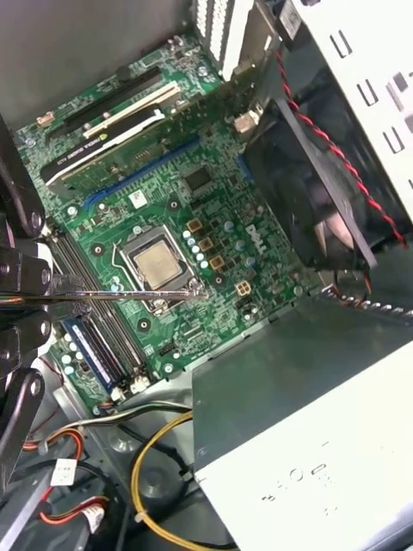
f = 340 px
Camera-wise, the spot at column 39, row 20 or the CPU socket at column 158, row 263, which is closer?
The spot at column 39, row 20

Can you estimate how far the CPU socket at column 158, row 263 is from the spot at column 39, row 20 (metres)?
0.178m

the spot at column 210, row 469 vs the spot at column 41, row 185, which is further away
The spot at column 41, row 185

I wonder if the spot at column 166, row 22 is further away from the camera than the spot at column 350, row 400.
Yes

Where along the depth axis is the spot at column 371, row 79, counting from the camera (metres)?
0.137m

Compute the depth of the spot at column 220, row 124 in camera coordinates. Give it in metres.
0.288m

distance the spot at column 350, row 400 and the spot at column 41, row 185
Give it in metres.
0.276m

